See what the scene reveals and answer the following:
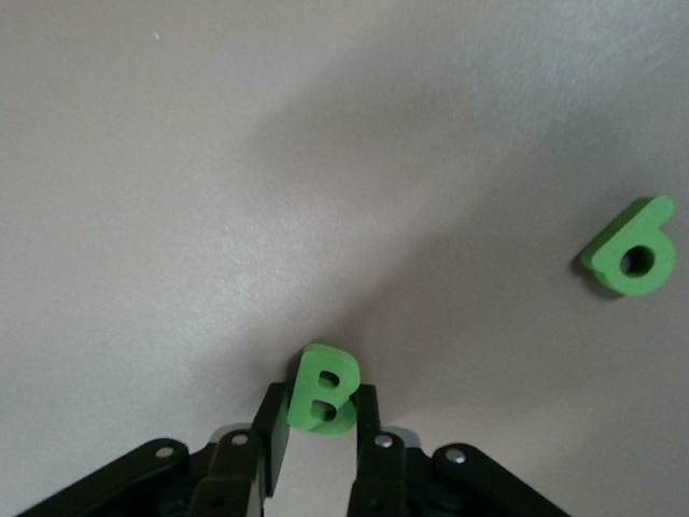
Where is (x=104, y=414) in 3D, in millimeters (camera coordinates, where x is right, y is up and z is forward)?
(-97, -60, 164)

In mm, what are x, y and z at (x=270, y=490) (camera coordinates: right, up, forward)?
(-24, -70, 128)

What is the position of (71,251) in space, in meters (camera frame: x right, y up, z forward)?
(-0.104, 0.004, 0.156)

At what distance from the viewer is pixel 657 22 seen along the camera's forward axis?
137 millimetres

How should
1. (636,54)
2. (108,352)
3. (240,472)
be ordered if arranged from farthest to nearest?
(108,352)
(636,54)
(240,472)

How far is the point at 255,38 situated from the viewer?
0.469 ft

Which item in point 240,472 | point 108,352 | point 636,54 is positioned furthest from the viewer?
point 108,352

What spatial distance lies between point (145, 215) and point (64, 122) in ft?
0.144

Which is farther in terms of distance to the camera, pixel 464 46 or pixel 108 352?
pixel 108 352

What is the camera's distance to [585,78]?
0.141 metres

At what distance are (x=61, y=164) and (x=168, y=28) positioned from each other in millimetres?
62

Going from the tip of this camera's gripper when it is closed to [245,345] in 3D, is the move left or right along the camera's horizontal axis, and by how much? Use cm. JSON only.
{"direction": "left", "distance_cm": 2.8}

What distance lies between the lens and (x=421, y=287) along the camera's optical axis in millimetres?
153

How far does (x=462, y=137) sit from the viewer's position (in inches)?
5.71

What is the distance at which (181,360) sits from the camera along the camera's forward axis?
0.160 metres

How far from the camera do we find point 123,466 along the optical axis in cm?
10.3

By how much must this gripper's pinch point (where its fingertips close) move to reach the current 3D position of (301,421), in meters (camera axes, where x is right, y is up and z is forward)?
(-0.006, 0.005, -0.013)

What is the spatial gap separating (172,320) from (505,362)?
4.98 inches

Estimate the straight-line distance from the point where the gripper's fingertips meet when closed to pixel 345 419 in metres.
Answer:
0.018

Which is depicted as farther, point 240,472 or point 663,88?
point 663,88

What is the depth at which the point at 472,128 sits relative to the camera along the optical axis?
0.474 feet

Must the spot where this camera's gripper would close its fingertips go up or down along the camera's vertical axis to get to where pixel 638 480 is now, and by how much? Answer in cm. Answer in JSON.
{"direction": "down", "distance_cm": 2.2}

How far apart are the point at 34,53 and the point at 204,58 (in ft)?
0.197

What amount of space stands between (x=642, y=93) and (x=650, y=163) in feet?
0.078

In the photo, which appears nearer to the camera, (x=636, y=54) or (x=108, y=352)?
(x=636, y=54)

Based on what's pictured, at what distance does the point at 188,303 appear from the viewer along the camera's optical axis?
0.157 meters

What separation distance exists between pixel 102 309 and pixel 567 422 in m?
0.183
